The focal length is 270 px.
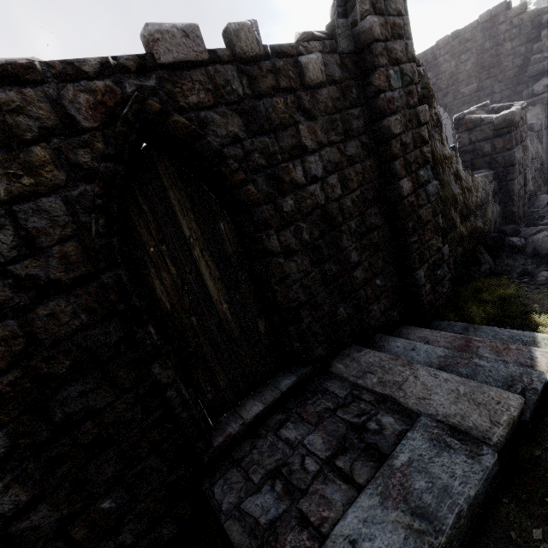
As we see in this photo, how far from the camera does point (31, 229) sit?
237 centimetres

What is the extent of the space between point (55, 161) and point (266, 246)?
7.87ft

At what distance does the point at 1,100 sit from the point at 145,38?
4.68ft

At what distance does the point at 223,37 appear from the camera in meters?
3.28

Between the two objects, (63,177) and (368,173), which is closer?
(63,177)

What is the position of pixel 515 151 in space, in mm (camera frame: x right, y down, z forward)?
(6838, -3474, 7746)

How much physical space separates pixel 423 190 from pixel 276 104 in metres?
3.43

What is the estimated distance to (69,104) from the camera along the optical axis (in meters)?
2.42

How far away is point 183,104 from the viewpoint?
117 inches

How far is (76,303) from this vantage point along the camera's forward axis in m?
2.62

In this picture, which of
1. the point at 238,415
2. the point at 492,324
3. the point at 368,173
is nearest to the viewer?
the point at 238,415

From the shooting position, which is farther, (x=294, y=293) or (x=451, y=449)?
(x=294, y=293)

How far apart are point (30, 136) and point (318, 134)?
3.44 metres

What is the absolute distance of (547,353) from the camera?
12.9 ft

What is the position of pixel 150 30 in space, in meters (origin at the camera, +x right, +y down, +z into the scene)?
(-1.20, -2.37, 2.67)

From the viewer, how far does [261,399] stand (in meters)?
4.18

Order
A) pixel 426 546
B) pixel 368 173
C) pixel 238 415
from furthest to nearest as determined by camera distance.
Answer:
pixel 368 173 > pixel 238 415 > pixel 426 546

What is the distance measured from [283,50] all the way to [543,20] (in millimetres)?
16931

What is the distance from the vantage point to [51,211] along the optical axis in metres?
2.44

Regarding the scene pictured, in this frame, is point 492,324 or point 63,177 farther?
point 492,324

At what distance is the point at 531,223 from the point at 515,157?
197 centimetres

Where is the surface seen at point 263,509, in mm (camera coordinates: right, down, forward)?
(-117, 2574, 2990)

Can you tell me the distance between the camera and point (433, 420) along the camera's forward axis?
320cm
